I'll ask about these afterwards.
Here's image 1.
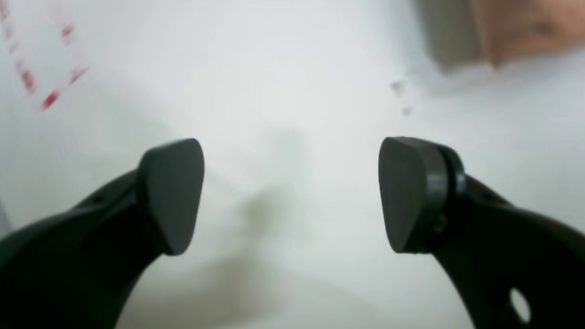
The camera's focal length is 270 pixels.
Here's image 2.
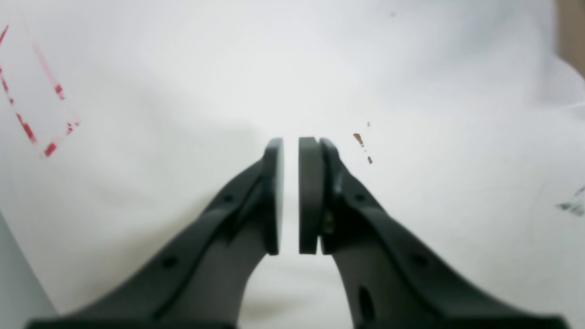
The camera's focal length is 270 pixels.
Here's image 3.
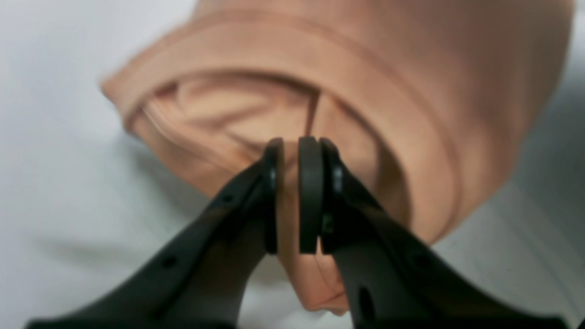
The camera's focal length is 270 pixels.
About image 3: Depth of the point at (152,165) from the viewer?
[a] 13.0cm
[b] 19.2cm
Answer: [b] 19.2cm
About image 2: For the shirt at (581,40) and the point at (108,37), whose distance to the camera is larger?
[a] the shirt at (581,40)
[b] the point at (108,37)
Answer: [b] the point at (108,37)
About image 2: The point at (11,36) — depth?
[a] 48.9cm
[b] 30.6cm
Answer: [b] 30.6cm
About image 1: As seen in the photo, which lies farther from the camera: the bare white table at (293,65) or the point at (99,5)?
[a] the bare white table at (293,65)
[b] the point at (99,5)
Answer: [b] the point at (99,5)
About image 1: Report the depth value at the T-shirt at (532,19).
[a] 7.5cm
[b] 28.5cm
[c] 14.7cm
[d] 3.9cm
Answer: [c] 14.7cm
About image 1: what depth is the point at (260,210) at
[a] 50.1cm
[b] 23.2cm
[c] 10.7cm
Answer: [b] 23.2cm
